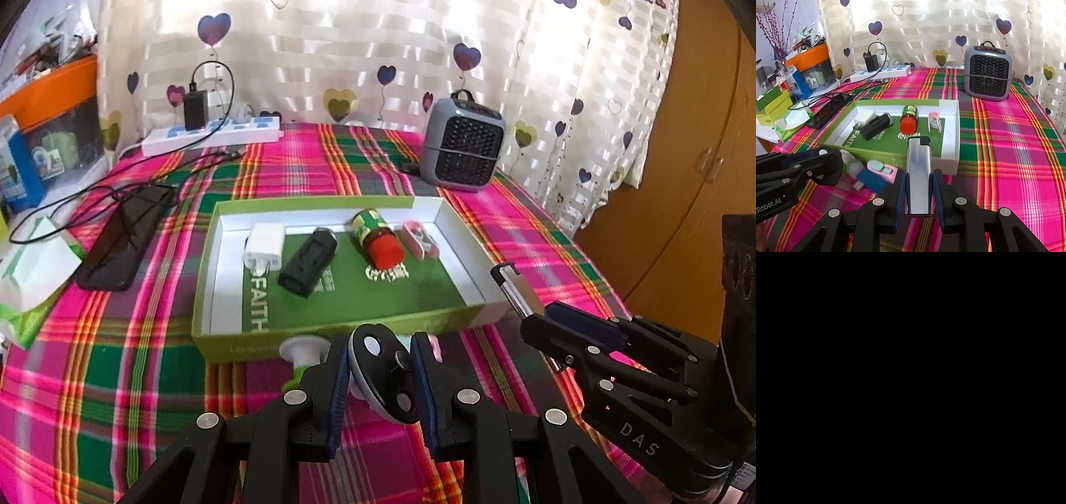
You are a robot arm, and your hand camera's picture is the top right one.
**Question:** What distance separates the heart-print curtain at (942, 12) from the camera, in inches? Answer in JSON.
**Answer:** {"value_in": 16}

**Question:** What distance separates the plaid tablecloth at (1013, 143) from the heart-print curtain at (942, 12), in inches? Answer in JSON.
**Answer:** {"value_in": 20}

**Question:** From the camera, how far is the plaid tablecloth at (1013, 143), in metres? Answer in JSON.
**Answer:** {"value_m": 0.21}

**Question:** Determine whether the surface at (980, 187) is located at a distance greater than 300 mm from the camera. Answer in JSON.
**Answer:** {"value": false}

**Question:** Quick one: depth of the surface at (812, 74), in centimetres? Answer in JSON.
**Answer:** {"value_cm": 54}

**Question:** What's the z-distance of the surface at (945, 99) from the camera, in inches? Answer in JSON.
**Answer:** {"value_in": 14}

